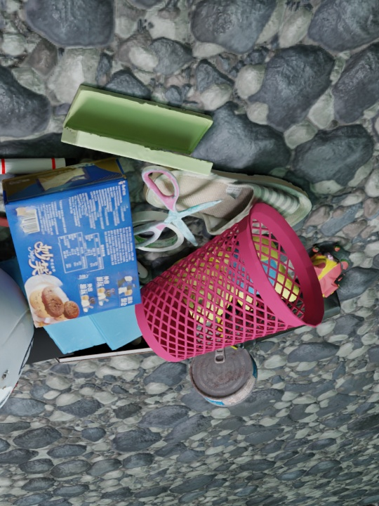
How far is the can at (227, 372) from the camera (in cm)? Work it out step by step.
Opposite edges: (189, 375), (257, 375)
Real span parallel to the image plane ≈ 13.7 cm
Span in pixels = 257 - 189 = 68 px
Focal length ≈ 640 px
Depth = focal length * real span / span in pixels = 640 * 13.7 / 68 = 128.9 cm
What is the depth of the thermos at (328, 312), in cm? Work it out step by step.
Opposite edges: (235, 347), (337, 293)
Real span parallel to the image plane ≈ 21.3 cm
Span in pixels = sqrt((337 - 235)^2 + (347 - 293)^2) = 115 px
Depth = focal length * real span / span in pixels = 640 * 21.3 / 115 = 118.5 cm
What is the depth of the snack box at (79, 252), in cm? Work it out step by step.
Opposite edges: (59, 168), (92, 314)
Real span parallel to the image plane ≈ 19.9 cm
Span in pixels = sqrt((92 - 59)^2 + (314 - 168)^2) = 150 px
Depth = focal length * real span / span in pixels = 640 * 19.9 / 150 = 84.9 cm
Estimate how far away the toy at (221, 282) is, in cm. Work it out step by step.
Opposite edges: (147, 285), (315, 284)
Real span parallel to the image plane ≈ 27.9 cm
Span in pixels = sqrt((315 - 147)^2 + (285 - 284)^2) = 168 px
Depth = focal length * real span / span in pixels = 640 * 27.9 / 168 = 106.3 cm
